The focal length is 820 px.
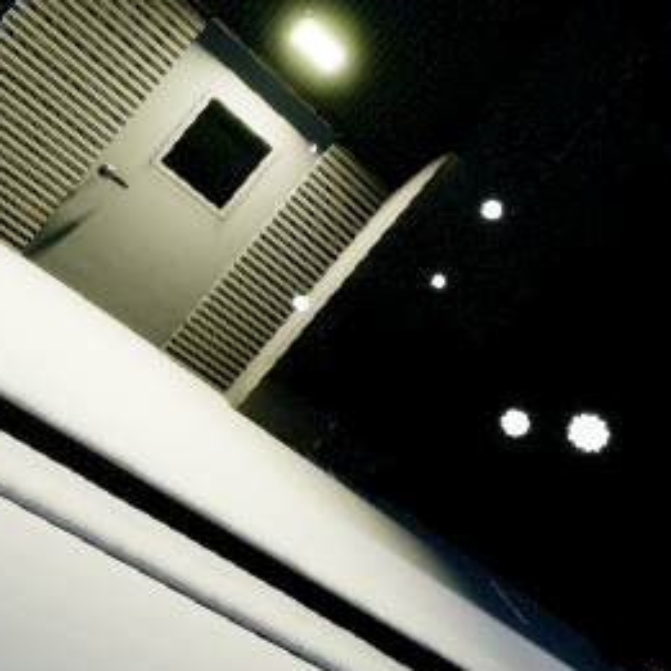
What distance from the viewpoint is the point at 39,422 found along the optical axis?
4045 millimetres

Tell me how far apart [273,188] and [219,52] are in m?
1.25

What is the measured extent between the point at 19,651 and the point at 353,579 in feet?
9.74

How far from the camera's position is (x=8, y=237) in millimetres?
6009

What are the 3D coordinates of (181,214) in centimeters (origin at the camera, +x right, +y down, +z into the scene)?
(-129, -102, 658)

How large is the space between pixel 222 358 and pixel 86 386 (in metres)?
2.43

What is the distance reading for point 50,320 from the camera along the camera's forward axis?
5.39 metres

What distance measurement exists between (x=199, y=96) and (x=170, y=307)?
180 centimetres

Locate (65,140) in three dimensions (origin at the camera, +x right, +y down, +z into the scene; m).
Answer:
(-2.06, -1.50, 5.87)

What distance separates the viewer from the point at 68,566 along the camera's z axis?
367cm

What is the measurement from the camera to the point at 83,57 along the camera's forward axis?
18.6 ft

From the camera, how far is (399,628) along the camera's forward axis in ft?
18.6

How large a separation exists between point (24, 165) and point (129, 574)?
3265 millimetres

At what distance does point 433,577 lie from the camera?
7677mm

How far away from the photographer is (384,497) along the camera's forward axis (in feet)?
29.8

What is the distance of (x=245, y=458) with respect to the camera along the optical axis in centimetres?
624

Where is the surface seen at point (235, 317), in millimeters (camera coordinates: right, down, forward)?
(-901, -198, 7126)

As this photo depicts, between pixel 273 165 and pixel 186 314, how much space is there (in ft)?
4.84
